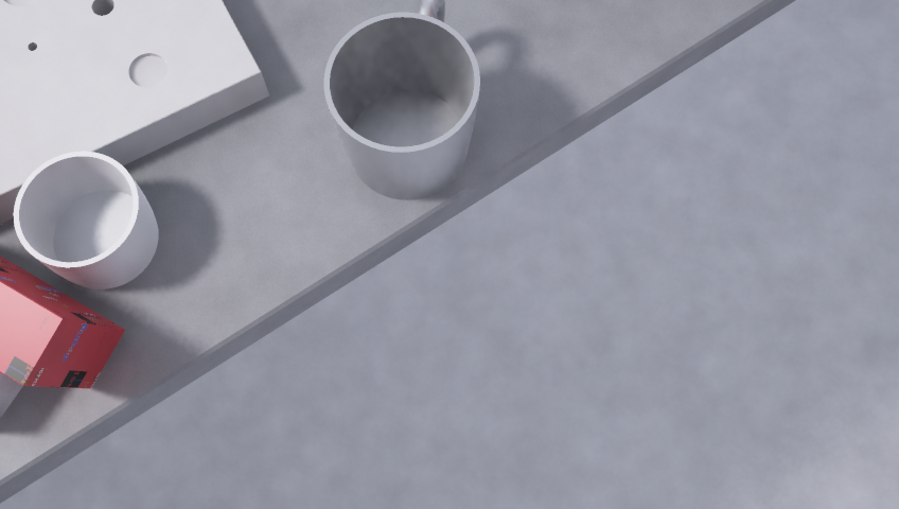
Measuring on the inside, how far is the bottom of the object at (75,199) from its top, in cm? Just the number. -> 4.3
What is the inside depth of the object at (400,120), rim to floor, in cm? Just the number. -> 7.1
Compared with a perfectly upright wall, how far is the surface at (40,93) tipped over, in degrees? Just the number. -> 90
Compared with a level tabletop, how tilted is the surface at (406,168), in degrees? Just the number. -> 87
